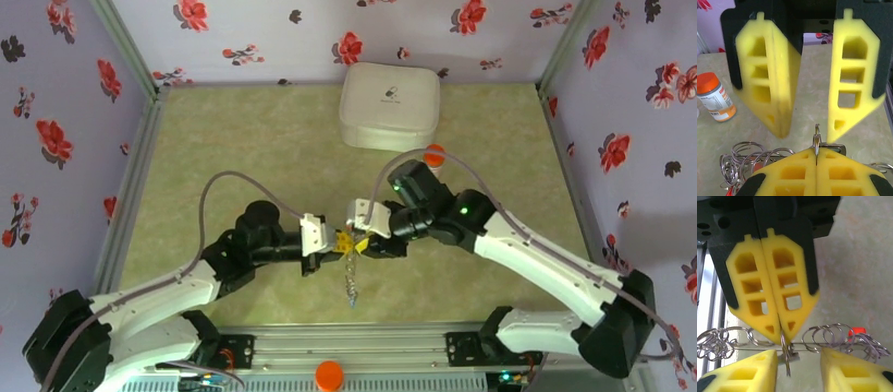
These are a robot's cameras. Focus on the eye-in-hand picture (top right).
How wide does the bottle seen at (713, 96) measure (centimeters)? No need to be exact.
5 centimeters
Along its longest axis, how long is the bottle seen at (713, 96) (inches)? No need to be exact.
5 inches
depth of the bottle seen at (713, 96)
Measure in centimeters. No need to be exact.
34 centimeters
